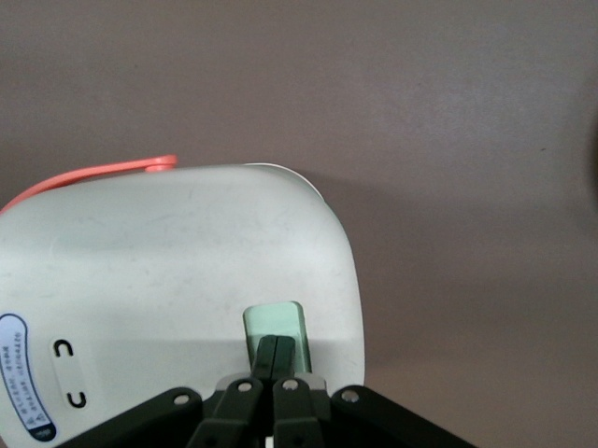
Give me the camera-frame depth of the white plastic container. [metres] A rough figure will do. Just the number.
0.15
